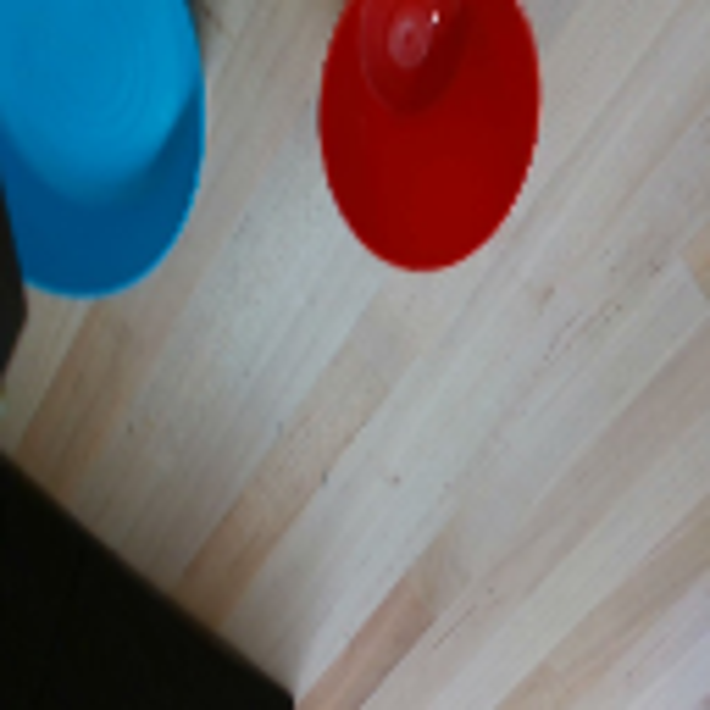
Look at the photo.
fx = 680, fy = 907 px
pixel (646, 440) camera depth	38.0 cm
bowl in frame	yes
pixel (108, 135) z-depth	32.8 cm
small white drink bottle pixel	not in frame
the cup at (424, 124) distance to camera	29.8 cm
